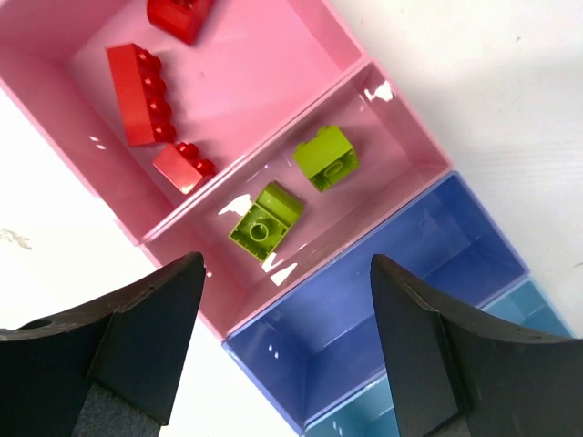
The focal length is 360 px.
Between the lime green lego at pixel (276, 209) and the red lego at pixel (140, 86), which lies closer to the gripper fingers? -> Looks like the lime green lego.
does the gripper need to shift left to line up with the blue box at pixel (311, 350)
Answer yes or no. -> No.
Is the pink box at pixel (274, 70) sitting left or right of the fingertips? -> For the pink box at pixel (274, 70), it's left.
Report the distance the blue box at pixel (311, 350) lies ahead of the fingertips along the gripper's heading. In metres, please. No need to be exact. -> Approx. 0.02 metres.
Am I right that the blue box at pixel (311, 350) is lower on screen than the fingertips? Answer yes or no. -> Yes.
